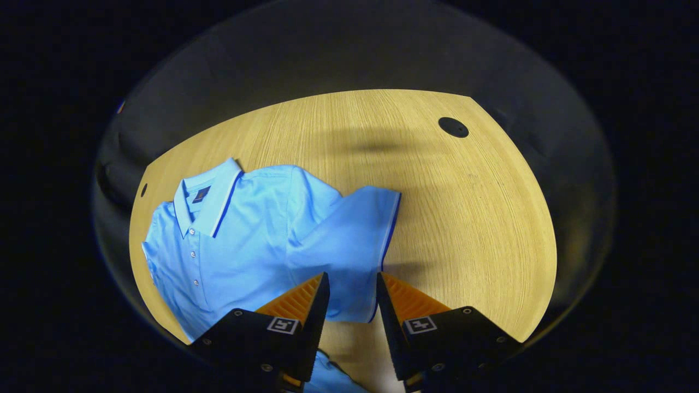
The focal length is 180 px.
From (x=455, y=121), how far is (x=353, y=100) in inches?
6.75

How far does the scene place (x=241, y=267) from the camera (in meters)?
0.148

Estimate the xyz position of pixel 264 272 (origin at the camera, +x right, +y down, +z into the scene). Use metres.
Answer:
(-0.085, 0.081, 0.145)

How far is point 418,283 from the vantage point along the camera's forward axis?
137 mm

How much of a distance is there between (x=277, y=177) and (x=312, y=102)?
0.570 feet

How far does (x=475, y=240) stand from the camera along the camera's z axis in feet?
0.483

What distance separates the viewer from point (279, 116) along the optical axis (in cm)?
24.1

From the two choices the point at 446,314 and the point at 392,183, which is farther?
the point at 392,183

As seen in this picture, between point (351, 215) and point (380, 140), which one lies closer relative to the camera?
point (351, 215)

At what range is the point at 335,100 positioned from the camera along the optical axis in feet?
0.811

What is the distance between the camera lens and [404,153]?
195 mm

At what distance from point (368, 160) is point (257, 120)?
0.712 feet

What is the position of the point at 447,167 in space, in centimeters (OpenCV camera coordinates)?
(11.7, -4.6, 18.4)

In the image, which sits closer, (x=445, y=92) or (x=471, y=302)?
(x=471, y=302)

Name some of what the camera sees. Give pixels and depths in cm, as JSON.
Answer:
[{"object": "tabletop", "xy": [469, 218], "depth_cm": 15.7}, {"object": "small dark neck label", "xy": [201, 194], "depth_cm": 18.5}, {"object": "shirt", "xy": [246, 234], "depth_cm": 16.5}]

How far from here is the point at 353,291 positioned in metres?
0.137

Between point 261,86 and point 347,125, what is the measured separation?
0.611 ft

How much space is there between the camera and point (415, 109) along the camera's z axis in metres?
0.230
